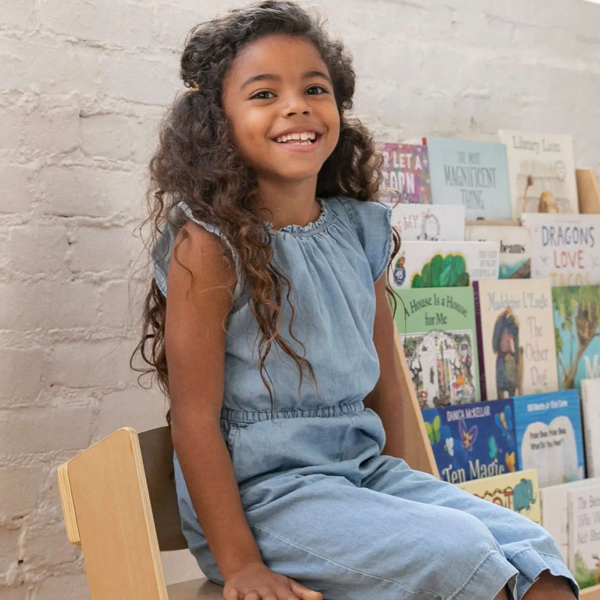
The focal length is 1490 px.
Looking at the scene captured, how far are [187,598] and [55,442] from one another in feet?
1.48

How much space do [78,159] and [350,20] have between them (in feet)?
2.25

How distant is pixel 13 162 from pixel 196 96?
0.31 m

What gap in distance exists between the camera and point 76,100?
7.27ft

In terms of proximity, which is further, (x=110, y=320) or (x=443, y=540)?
(x=110, y=320)

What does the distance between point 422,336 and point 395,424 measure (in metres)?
0.39

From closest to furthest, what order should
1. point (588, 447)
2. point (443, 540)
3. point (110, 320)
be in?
point (443, 540) < point (110, 320) < point (588, 447)

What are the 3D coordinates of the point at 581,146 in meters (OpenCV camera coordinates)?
(0.62, -0.34, 3.28)

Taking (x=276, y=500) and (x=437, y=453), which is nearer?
(x=276, y=500)

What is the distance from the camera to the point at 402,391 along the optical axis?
7.80 feet

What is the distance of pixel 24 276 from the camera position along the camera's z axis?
7.04 ft

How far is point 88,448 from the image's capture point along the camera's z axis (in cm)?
194

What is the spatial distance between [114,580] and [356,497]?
1.01 ft

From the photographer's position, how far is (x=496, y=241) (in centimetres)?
268

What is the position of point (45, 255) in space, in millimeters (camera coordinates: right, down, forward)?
(-363, -62, 2178)

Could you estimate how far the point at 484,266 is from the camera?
8.64 ft

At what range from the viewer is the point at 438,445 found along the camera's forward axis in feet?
7.96

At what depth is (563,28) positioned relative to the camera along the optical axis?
3.23 m

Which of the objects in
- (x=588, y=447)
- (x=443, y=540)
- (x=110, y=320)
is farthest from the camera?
(x=588, y=447)

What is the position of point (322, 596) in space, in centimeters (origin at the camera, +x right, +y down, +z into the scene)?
(3, 36, 179)

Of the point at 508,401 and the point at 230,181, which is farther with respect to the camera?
the point at 508,401

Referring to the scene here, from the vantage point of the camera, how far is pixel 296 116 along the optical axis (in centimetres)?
193

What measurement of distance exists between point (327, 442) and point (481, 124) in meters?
1.26
